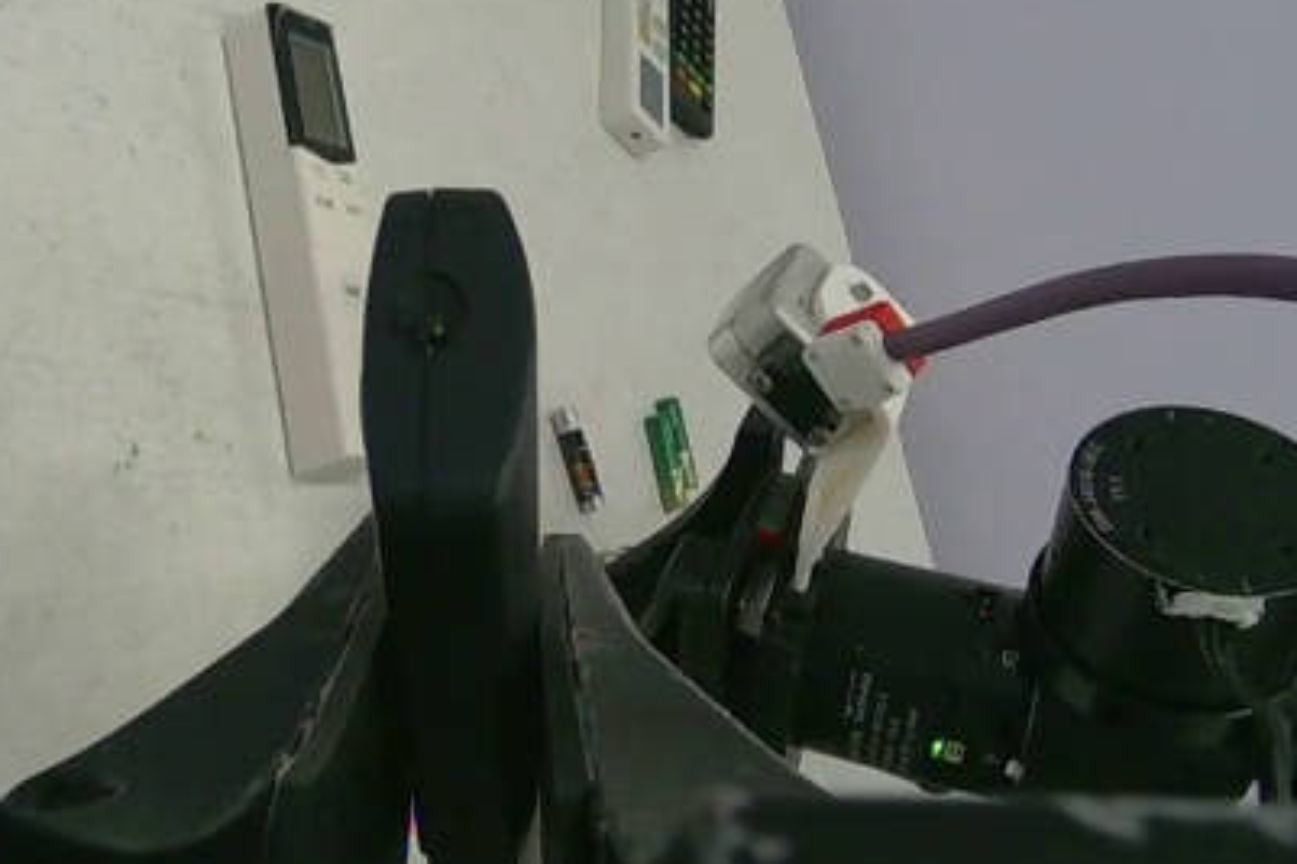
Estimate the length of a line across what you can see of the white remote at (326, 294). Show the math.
Actual size ~ 15.2 cm
Opposite edges: (281, 6), (354, 473)
Size in the image = sqrt((354 - 281)**2 + (473 - 6)**2) = 473 px
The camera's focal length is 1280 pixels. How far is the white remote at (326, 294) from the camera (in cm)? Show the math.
Depth = focal length * actual size / size in the image = 1280 * 15.2 / 473 = 41.1 cm
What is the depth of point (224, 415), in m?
0.372
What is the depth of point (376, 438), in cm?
9.6
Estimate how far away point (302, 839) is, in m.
0.070
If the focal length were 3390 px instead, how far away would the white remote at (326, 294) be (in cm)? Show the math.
Depth = focal length * actual size / size in the image = 3390 * 15.2 / 473 = 108.9 cm
